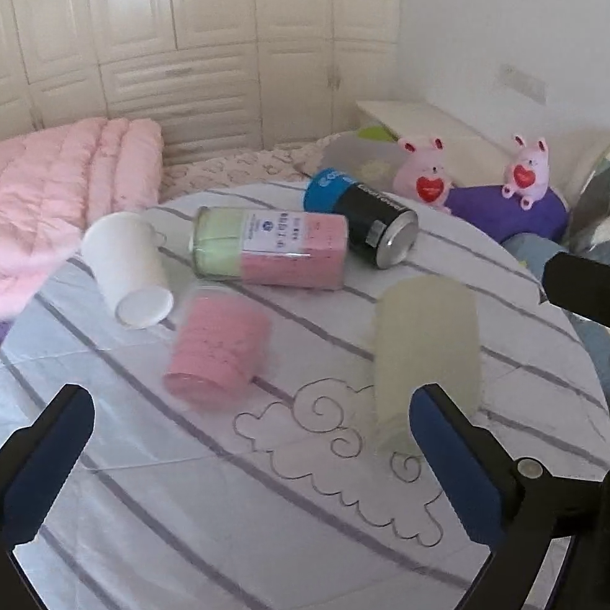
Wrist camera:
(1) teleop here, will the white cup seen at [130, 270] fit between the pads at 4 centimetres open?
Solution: No
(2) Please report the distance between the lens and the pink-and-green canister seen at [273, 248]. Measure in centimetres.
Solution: 30.7 centimetres
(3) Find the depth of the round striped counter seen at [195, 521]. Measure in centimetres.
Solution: 19.3 centimetres
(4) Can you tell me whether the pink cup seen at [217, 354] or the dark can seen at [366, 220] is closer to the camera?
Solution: The pink cup
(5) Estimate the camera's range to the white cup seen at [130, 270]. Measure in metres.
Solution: 0.294 metres
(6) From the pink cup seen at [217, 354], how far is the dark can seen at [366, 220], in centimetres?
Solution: 19.0 centimetres
